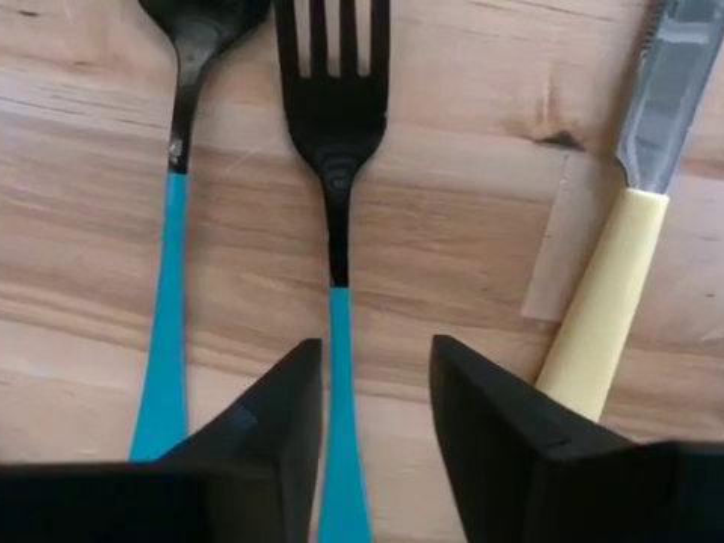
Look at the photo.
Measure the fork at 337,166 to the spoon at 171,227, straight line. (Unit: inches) Close to 1.8in.
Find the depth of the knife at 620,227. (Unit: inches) That's 4.8in.
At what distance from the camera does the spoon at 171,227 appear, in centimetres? 12.4cm, roughly.
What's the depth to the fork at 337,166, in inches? It's about 4.8in away.
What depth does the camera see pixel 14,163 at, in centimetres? 12.3cm or so.
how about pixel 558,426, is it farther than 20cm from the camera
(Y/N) N
